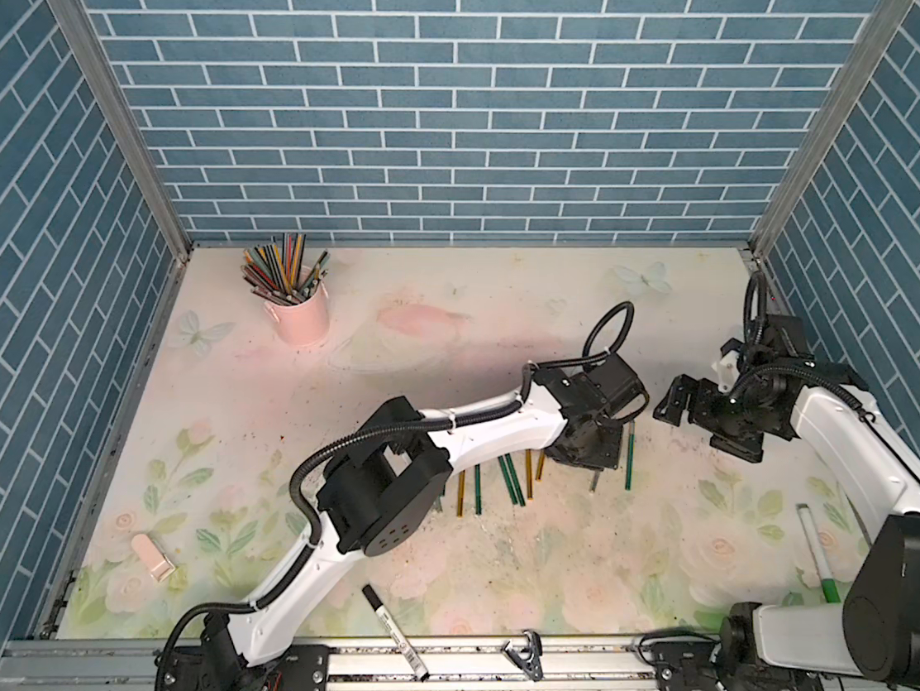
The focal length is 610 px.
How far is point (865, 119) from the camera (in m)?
0.973
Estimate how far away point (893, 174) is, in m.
0.905
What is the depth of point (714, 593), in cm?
82.6
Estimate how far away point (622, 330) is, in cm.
78.2
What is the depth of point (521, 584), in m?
0.828
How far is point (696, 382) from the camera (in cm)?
80.1
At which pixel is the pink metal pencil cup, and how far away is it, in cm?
(305, 323), 102.4 cm
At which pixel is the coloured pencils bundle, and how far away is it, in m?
(274, 268), 1.000 m
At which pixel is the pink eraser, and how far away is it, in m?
(157, 563), 0.815 m
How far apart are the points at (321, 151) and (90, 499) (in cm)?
68.2
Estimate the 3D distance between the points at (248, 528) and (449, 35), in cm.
79.0
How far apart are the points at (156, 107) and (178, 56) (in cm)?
10.9
